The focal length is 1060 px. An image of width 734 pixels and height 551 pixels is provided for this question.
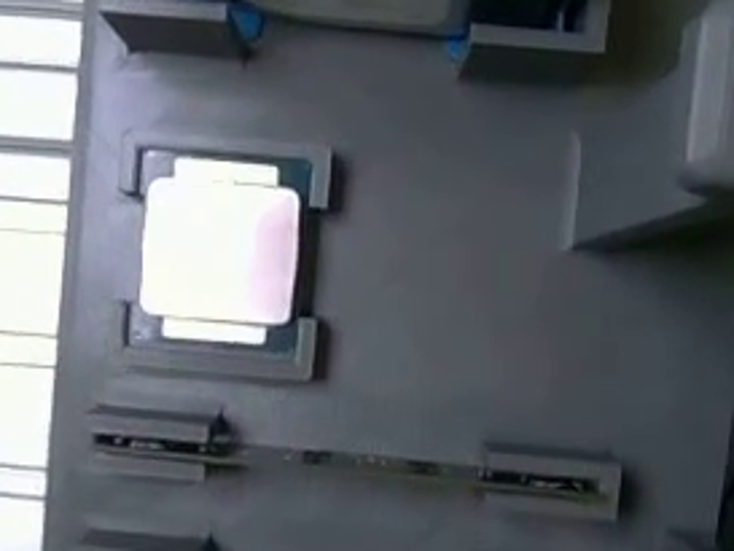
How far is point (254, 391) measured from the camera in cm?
30.2

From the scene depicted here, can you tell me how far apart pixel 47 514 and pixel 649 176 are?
0.638 ft

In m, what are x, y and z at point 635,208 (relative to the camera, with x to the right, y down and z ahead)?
(0.057, -0.014, 0.230)

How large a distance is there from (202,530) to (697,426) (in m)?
0.144

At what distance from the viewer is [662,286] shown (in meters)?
0.302

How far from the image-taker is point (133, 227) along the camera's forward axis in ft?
0.998

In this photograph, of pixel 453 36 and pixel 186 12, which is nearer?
pixel 186 12

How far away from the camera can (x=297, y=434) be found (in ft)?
0.991

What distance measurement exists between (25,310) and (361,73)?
0.120 m

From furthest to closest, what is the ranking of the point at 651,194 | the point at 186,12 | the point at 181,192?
1. the point at 181,192
2. the point at 186,12
3. the point at 651,194

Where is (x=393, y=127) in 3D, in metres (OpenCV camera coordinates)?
(0.007, -0.041, 0.305)

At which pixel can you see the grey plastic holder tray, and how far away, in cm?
[536,315], 30.2 cm

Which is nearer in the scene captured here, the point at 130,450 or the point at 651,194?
the point at 651,194

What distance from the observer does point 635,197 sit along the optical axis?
0.230 metres

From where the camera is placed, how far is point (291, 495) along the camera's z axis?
301 millimetres

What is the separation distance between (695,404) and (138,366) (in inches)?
6.24

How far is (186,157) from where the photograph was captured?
0.295 m

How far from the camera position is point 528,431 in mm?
301
